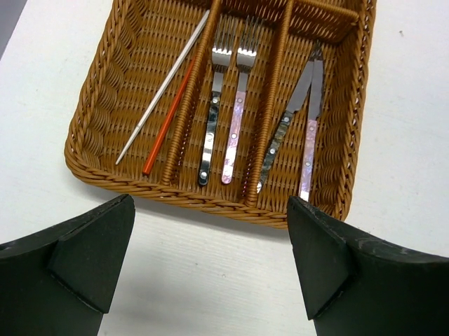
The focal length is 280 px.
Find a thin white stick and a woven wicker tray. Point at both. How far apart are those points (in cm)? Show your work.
Thin white stick: pixel (189, 42), depth ≈ 34.5 cm
Woven wicker tray: pixel (147, 33), depth ≈ 34.9 cm
Gap in the image plane ≈ 5.6 cm
Depth gap = 34.9 − 34.5 = 0.4 cm
Distance = √(gap in the image plane² + depth gap²) = √(5.6² + 0.4²) = 5.6 cm
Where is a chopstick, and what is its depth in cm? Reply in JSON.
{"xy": [158, 143], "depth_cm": 32.0}
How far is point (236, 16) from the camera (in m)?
0.367
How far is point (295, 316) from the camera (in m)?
0.320
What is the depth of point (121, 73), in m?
0.322
